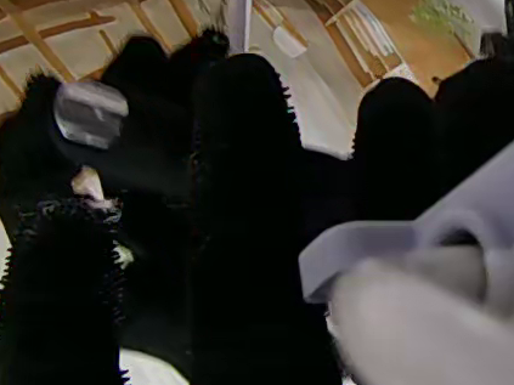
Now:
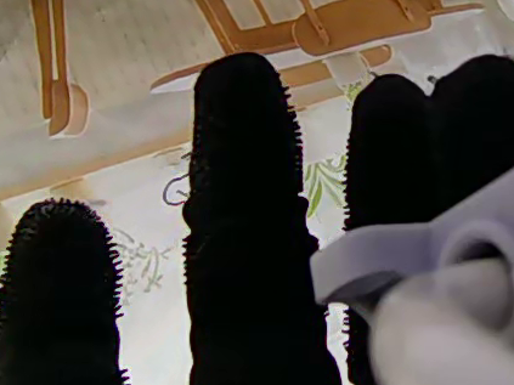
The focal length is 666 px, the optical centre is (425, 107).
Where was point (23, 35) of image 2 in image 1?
out of view
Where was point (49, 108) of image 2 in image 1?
out of view
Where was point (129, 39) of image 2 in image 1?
out of view
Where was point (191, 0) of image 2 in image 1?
out of view
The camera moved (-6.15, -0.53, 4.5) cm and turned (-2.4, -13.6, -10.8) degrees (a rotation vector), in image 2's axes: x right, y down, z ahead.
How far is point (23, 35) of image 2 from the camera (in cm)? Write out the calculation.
Same point in image 1: out of view, so can't triangulate
Depth by eye ≈ 57.7 cm
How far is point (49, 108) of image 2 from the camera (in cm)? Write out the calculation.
Same point in image 1: out of view, so can't triangulate
Depth by eye ≈ 56.4 cm
